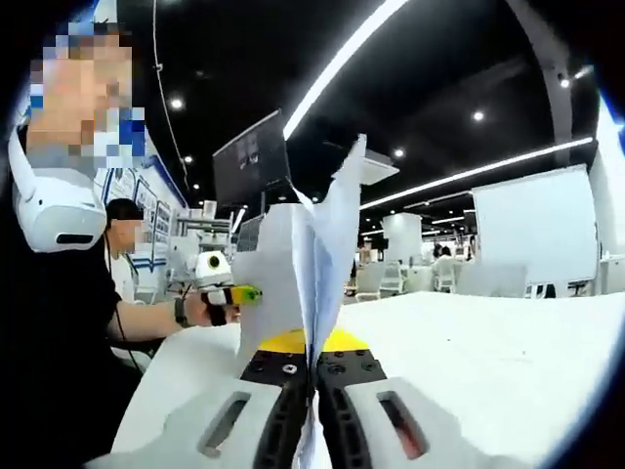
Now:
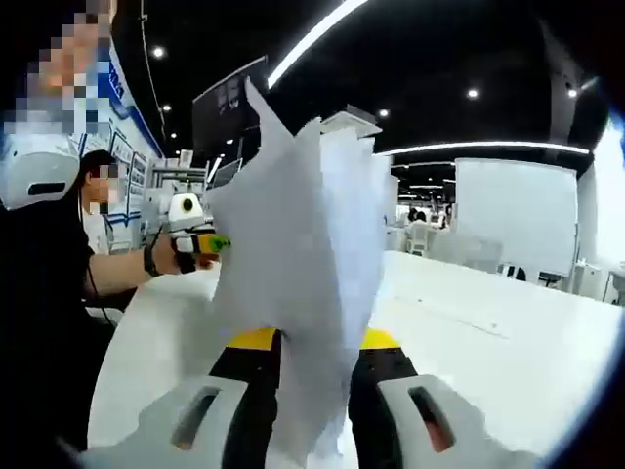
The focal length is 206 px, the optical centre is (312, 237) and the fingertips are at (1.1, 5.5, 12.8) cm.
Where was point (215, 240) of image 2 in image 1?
[248, 291]
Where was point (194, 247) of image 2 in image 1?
[227, 299]
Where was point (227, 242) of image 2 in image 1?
[258, 292]
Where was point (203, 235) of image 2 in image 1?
[236, 288]
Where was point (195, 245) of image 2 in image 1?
[228, 297]
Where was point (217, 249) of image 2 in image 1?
[249, 300]
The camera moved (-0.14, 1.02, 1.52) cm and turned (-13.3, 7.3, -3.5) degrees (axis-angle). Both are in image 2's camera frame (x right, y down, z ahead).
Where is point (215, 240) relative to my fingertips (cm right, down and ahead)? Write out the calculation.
Same point in image 1: (248, 291)
Lens distortion: small
With the camera's turn undone = (248, 291) rotated by (13.3, -7.3, 3.5) degrees = (219, 239)
Parallax in x = 219 - 215 = 4 px, too small to triangulate
Depth by eye ~ 26.9 cm
Right of the camera ~ -13.8 cm
Down from the camera ~ 0.4 cm
From the fingertips = (right, down, depth) - fingertips = (-13.8, 0.4, 26.9) - (1.1, 5.5, 12.8) = (-14.9, -5.1, 14.1) cm
If I closed now, would that point be between the fingertips? no
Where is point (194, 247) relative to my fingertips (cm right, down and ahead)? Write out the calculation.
Same point in image 1: (227, 299)
Lens distortion: too large to triangulate
Depth by eye ~ 27.8 cm
Right of the camera ~ -18.0 cm
Down from the camera ~ 1.5 cm
From the fingertips = (right, down, depth) - fingertips = (-18.0, 1.5, 27.8) - (1.1, 5.5, 12.8) = (-19.1, -4.0, 15.0) cm
If I closed now, would that point be between the fingertips? no
